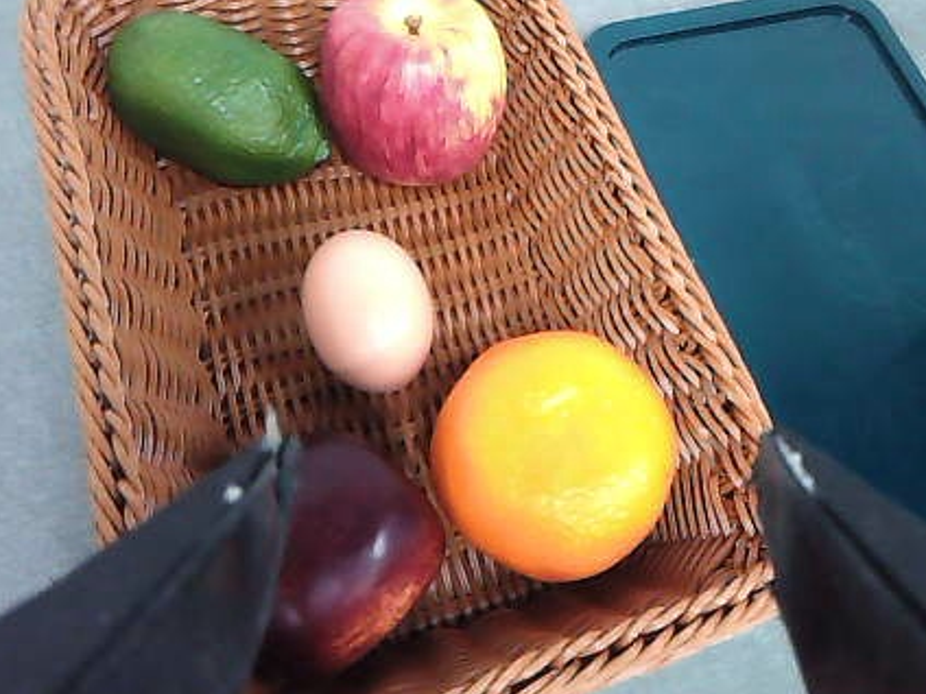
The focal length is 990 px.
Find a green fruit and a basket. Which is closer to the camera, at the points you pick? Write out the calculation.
Green fruit: at (197, 88), depth ≈ 35.2 cm
Basket: at (553, 236), depth ≈ 38.8 cm
Compare the depths: 35.2 < 38.8
Closer to the camera: green fruit
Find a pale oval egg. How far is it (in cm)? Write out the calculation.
Pixel: (367, 306)
Edges: (342, 232), (394, 389)
Apparent size = √((394 − 342)² + (389 − 232)²) = 165 px
Real size ≈ 5.9 cm
Depth = focal length × real size / apparent size = 990 × 5.9 / 165 = 35.4 cm
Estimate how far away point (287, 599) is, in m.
0.27
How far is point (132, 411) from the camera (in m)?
0.29
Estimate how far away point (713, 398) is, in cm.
32.6
